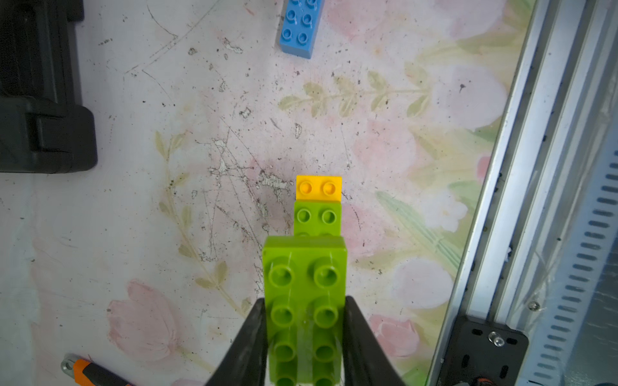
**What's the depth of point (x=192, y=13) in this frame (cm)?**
24.0 centimeters

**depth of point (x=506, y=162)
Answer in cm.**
22.2 centimeters

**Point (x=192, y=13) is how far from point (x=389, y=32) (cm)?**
21.4 centimeters

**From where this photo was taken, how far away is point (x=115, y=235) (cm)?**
28.4 centimeters

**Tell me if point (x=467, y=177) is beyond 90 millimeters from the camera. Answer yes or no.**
yes

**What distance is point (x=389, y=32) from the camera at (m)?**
0.221 meters

